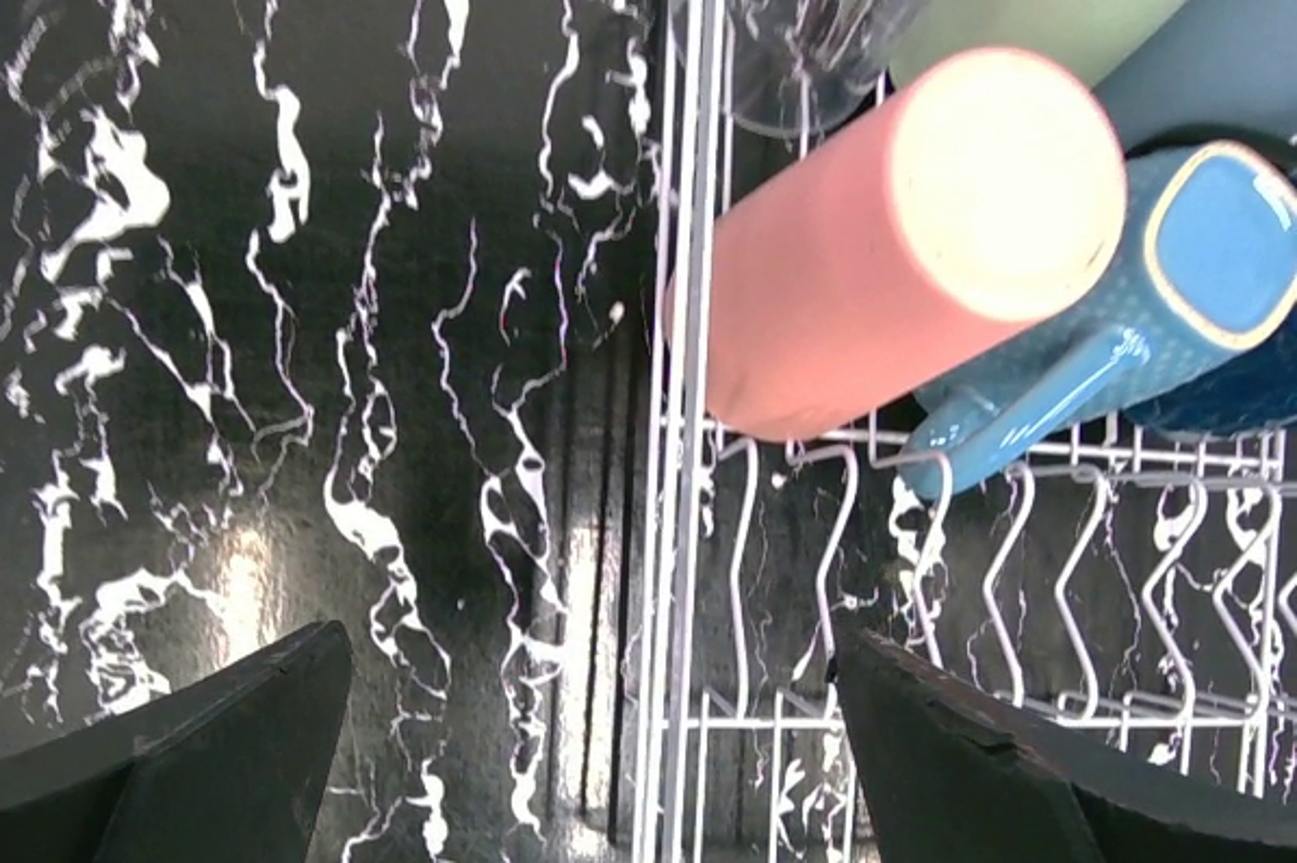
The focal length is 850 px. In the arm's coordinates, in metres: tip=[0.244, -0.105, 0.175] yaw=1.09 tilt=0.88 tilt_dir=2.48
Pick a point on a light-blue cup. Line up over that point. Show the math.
Light-blue cup: at (1198, 282)
Where the gripper would land: (502, 579)
Gap right in the image ≈ 0.168 m
Gap up in the image ≈ 0.087 m
Image right, in the arm's axes = (cos(yaw), sin(yaw)) = (cos(1.09), sin(1.09)) = (0.462, 0.887)
Image up, in the arm's axes = (-sin(yaw), cos(yaw)) = (-0.887, 0.462)
Move = gap right * image right + gap up * image up = 0.168 * (0.462, 0.887) + 0.087 * (-0.887, 0.462) = (0.000, 0.189) m
New position = tip + move = (0.244, -0.105) + (0.000, 0.189) = (0.244, 0.084) m
Length of the move = sqrt(0.000^2 + 0.189^2) = 0.189 m
Already lined up (within 0.02 m)? 0.189 >= 0.02, so no
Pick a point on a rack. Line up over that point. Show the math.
Rack: at (755, 851)
Where the gripper would land: (502, 579)
Gap right in the image ≈ 0.102 m
Gap up in the image ≈ -0.108 m
Image right, in the arm's axes = (cos(yaw), sin(yaw)) = (cos(1.09), sin(1.09)) = (0.462, 0.887)
Image up, in the arm's axes = (-sin(yaw), cos(yaw)) = (-0.887, 0.462)
Move = gap right * image right + gap up * image up = 0.102 * (0.462, 0.887) + (-0.108) * (-0.887, 0.462) = (0.143, 0.041) m
New position = tip + move = (0.244, -0.105) + (0.143, 0.041) = (0.387, -0.064) m
Length of the move = sqrt(0.143^2 + 0.041^2) = 0.149 m
Already lined up (within 0.02 m)? 0.149 >= 0.02, so no
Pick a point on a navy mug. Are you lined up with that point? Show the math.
Navy mug: at (1217, 63)
Where the gripper would land: (502, 579)
Gap right in the image ≈ 0.237 m
Gap up in the image ≈ 0.184 m
Image right, in the arm's axes = (cos(yaw), sin(yaw)) = (cos(1.09), sin(1.09)) = (0.462, 0.887)
Image up, in the arm's axes = (-sin(yaw), cos(yaw)) = (-0.887, 0.462)
Move = gap right * image right + gap up * image up = 0.237 * (0.462, 0.887) + 0.184 * (-0.887, 0.462) = (-0.054, 0.295) m
New position = tip + move = (0.244, -0.105) + (-0.054, 0.295) = (0.190, 0.190) m
Length of the move = sqrt((-0.054)^2 + 0.295^2) = 0.300 m
Lined up (within 0.02 m)? 0.300 >= 0.02, so no
